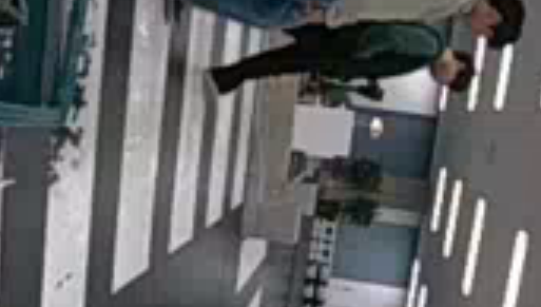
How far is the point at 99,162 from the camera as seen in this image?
295.6 cm

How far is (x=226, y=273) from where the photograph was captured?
6139mm

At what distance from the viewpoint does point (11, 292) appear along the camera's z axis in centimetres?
230.5

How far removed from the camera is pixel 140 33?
10.763 ft

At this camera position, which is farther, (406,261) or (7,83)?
(406,261)

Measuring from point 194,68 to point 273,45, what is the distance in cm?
283.2

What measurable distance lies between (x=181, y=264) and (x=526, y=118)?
4.265 metres

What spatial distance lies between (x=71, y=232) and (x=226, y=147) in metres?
2.789

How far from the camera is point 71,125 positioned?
2.633 metres

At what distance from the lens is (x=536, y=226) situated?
6.008 m

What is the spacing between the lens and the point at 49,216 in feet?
8.306

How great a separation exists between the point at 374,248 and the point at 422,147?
211.6 centimetres

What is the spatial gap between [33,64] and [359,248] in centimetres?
1292.0

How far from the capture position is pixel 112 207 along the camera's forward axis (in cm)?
315.1

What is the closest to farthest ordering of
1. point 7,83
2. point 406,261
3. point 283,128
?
1. point 7,83
2. point 283,128
3. point 406,261

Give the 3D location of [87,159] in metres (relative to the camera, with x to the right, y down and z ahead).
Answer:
(-0.748, 0.031, 2.828)

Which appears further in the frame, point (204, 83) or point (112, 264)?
point (204, 83)

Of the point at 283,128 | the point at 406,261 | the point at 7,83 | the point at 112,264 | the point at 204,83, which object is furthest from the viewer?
the point at 406,261

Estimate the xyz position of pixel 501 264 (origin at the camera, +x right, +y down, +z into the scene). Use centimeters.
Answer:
(238.9, 115.2, 697.6)

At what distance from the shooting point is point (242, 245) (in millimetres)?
6872

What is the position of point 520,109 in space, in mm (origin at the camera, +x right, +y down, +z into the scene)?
(2681, -464, 7395)

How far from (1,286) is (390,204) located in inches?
442.02

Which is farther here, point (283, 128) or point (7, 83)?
point (283, 128)
